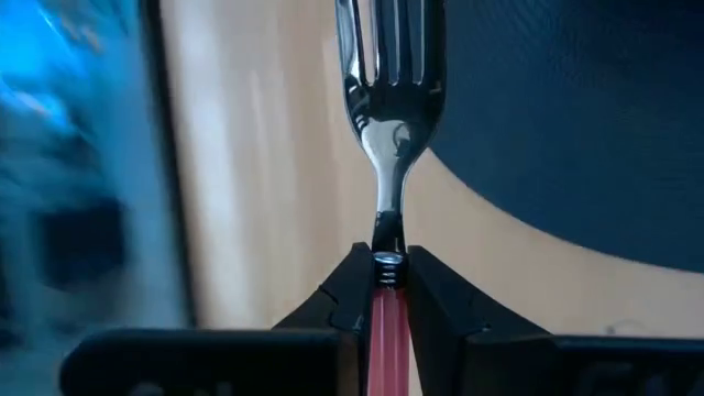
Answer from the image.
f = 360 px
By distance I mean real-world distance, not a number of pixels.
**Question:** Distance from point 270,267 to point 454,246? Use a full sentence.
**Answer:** The estimated distance from point 270,267 to point 454,246 is 7 inches.

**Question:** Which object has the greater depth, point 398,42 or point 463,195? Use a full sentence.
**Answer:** Of point 398,42 and point 463,195, the more remote from the camera is point 463,195.

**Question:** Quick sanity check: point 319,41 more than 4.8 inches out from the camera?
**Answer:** Yep.

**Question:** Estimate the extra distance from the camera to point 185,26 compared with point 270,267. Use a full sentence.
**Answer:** Relative to point 270,267, point 185,26 is further back by 3 inches.

